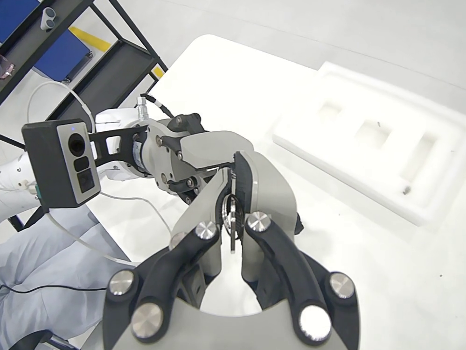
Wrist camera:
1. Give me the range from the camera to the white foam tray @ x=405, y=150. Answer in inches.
Around 15.0 in.
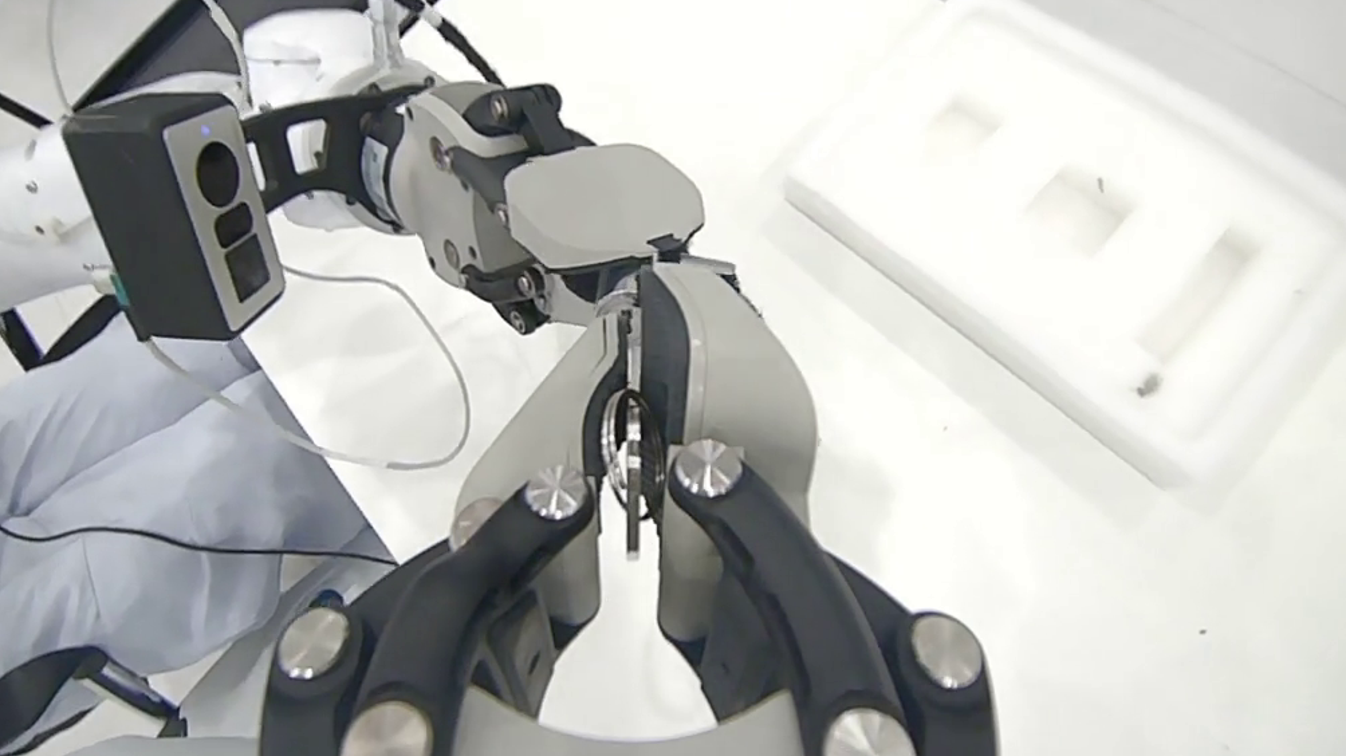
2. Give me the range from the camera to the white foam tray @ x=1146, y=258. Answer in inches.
Around 14.9 in.
